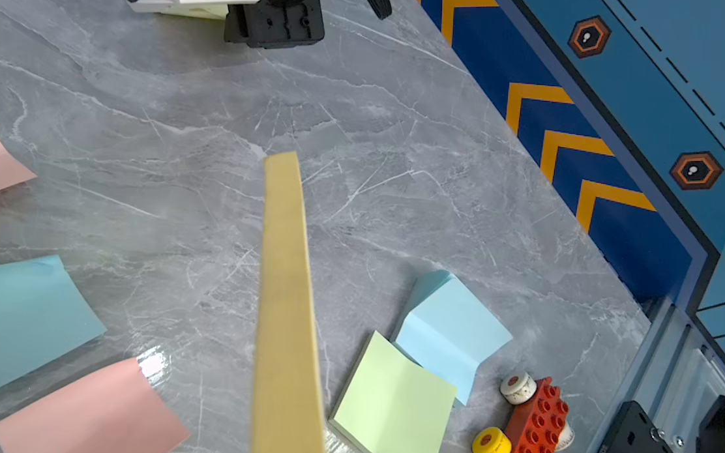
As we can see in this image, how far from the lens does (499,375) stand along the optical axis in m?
0.421

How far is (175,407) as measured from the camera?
0.836 ft

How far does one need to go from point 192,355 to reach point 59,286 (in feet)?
0.296

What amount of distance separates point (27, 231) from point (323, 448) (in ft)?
0.905

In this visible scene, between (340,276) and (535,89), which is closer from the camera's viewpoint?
(340,276)

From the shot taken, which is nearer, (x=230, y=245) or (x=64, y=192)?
(x=64, y=192)

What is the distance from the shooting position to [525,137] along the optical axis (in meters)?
0.704

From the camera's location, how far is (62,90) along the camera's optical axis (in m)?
0.297

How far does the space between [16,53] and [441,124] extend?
426 millimetres

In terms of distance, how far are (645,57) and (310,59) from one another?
409 mm

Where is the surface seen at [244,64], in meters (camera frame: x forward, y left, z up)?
(0.408, 0.115, 0.144)

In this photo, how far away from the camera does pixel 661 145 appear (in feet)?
1.974

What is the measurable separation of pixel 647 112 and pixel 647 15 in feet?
0.345

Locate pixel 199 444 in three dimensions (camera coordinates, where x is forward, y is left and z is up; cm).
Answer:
(25.4, 10.1, -12.5)

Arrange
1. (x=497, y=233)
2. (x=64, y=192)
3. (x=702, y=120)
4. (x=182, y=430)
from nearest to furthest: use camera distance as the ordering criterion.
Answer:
(x=182, y=430)
(x=64, y=192)
(x=497, y=233)
(x=702, y=120)

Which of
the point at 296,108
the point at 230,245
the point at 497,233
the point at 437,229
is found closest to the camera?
the point at 230,245

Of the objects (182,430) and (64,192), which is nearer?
(182,430)

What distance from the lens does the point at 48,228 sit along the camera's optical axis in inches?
10.02

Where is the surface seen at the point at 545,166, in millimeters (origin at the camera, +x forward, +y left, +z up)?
(700, -264, 83)

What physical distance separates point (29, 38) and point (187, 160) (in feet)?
0.467

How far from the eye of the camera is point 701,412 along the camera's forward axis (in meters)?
0.565

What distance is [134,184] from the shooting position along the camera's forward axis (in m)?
0.298

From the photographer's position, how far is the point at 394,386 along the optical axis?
341mm
